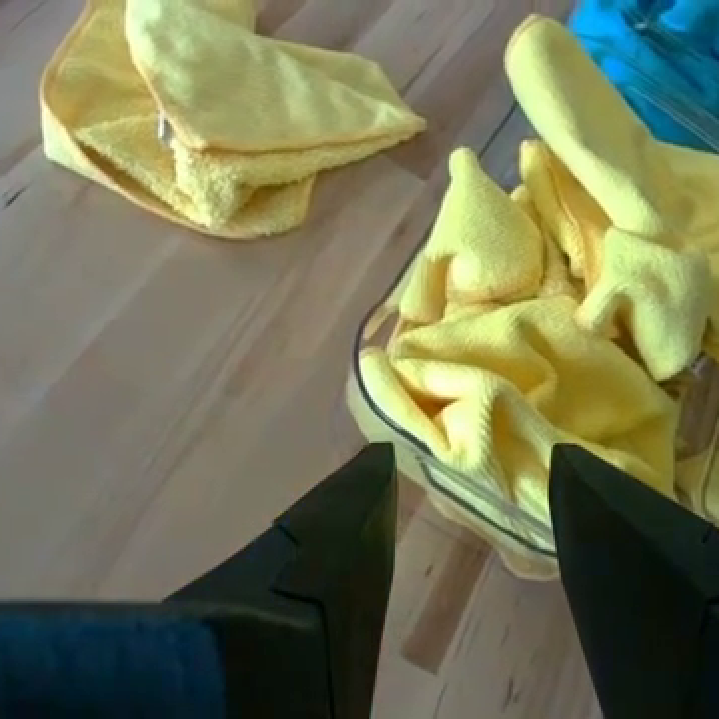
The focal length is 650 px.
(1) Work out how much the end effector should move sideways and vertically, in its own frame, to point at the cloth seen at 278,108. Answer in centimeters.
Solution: It's 9.4 centimetres left and 6.8 centimetres up in the gripper's frame.
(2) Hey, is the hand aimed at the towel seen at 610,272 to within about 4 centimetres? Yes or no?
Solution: No.
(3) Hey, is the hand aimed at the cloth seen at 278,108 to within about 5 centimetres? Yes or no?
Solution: No.
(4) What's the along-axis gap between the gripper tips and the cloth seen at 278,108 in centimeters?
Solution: 30.0 centimetres more.
